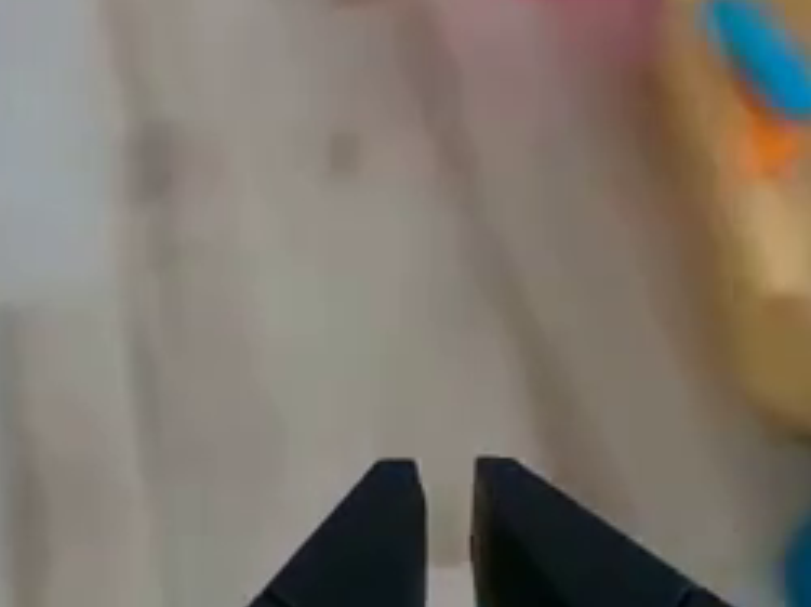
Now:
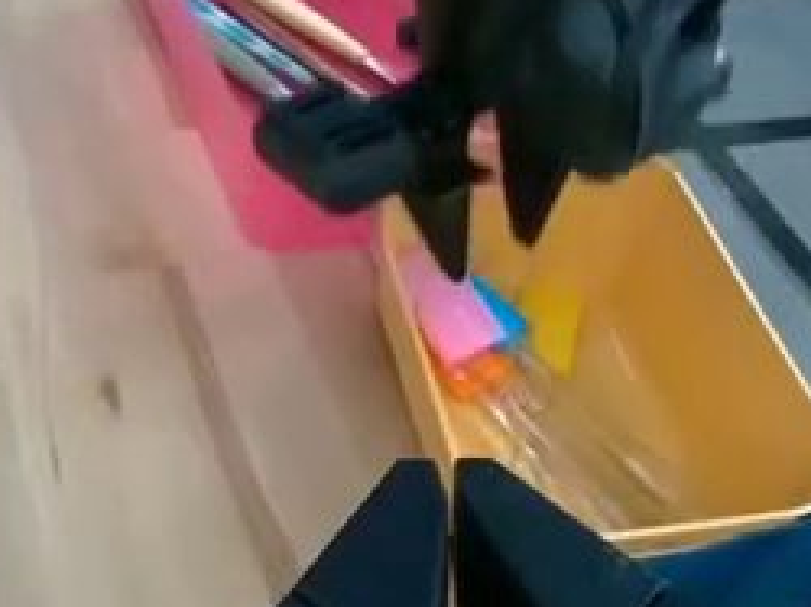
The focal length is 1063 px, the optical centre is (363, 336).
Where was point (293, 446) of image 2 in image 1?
[553, 227]
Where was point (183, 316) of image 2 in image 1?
[427, 63]
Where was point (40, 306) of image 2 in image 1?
[264, 44]
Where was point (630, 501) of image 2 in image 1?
out of view
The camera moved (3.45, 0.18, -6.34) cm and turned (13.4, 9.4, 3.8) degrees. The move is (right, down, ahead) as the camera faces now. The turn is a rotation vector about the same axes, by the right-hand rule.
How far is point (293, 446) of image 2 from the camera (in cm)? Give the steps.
Same point in image 1: (553, 227)
Lens distortion: small
Without the rotation = (553, 227) rotated by (-13.4, -9.4, -3.8) degrees = (377, 470)
Parallax in x = 377 - 293 = 84 px
Pixels from centre = 377 - 363 = 14 px
Depth = (focal length · move right - pixels from centre · move ahead) / parallax = (1063 · 3.45 - 14 · (-6.34)) / 84 = (3667.35 - (-88.76)) / 84 = 3756.11 / 84 = 44.7 cm
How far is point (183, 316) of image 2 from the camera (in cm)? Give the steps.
Same point in image 1: (427, 63)
Lens distortion: small
Without the rotation = (427, 63) rotated by (-13.4, -9.4, -3.8) degrees = (243, 319)
Parallax in x = 243 - 183 = 60 px
Pixels from centre = 243 - 363 = -120 px
Depth = (focal length · move right - pixels from centre · move ahead) / parallax = (1063 · 3.45 - (-120) · (-6.34)) / 60 = (3667.35 - 760.8) / 60 = 2906.55 / 60 = 48.4 cm
